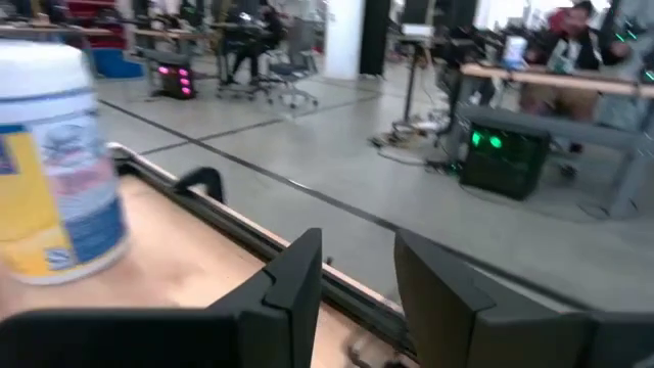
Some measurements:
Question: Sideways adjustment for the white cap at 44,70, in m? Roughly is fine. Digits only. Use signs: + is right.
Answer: -0.23

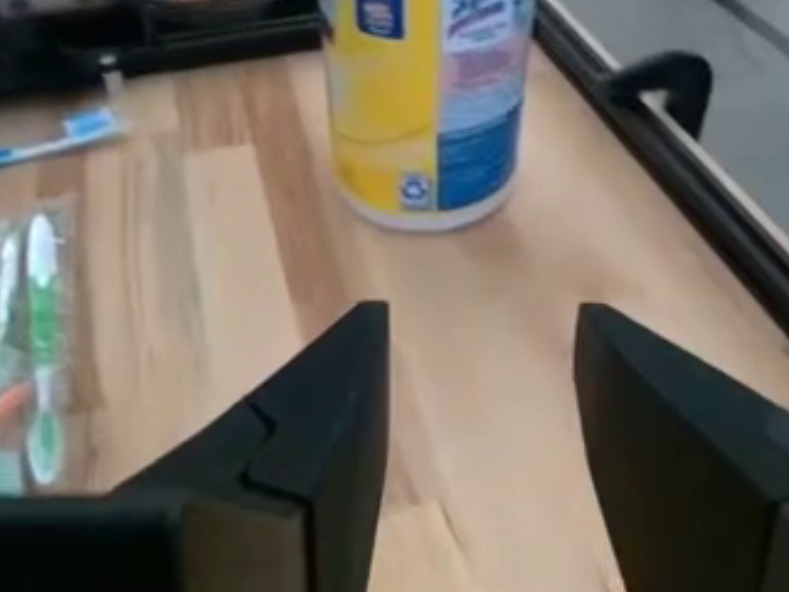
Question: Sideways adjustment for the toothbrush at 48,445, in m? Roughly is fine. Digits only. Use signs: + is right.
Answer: -0.16

